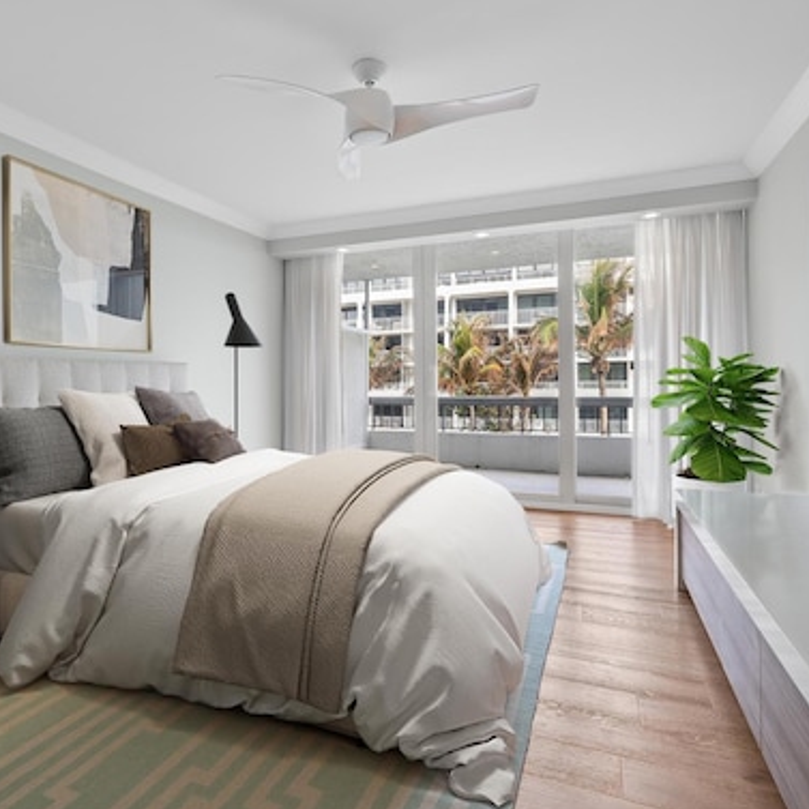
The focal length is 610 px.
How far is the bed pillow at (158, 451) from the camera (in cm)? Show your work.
Edges: (122, 454), (187, 454)
True span ≈ 31.5 cm
Span in the image = 187 - 122 = 65 px
Distance = focal length × true span / span in the image = 610 × 31.5 / 65 = 295.6 cm
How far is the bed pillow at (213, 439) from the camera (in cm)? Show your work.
Edges: (179, 445), (240, 441)
True span ≈ 31.9 cm
Span in the image = √((240 - 179)² + (445 - 441)²) = 61 px
Distance = focal length × true span / span in the image = 610 × 31.9 / 61 = 319.0 cm
